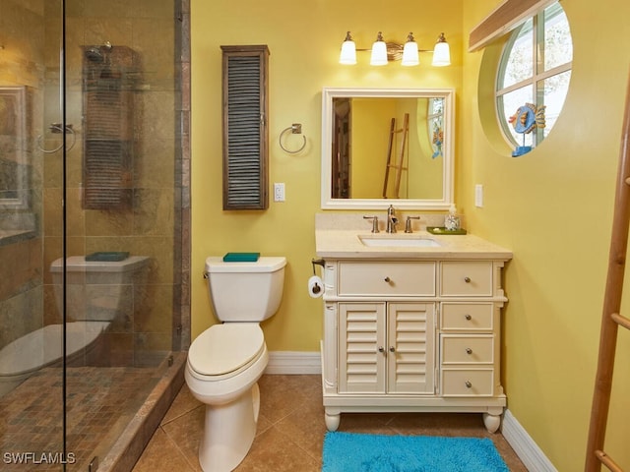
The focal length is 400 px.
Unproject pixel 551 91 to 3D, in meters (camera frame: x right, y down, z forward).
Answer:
(0.97, -0.59, 1.63)

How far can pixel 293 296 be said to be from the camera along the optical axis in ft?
8.02

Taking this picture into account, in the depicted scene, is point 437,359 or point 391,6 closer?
point 437,359

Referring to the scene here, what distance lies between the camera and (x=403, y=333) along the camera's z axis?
1.79 metres

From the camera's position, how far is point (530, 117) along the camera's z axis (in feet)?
5.68

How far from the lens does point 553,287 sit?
4.83 ft

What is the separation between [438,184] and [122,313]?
1.90 m

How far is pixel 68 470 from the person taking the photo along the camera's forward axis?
143cm

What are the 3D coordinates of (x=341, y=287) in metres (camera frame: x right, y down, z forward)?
(0.12, 0.23, 1.77)

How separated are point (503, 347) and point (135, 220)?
6.40 feet

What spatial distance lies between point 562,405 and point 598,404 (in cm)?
41

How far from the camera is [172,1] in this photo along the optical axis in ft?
7.47

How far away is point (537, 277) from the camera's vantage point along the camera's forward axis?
1.57 meters

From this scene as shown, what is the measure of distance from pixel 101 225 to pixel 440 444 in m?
1.89

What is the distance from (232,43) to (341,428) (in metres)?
2.16

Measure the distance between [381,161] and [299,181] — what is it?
1.62ft

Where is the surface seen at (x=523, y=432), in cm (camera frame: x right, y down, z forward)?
(88, 83, 168)

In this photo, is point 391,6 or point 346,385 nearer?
point 346,385

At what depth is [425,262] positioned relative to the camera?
1764mm

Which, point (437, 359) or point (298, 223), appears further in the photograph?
point (298, 223)

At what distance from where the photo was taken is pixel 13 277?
1.60m
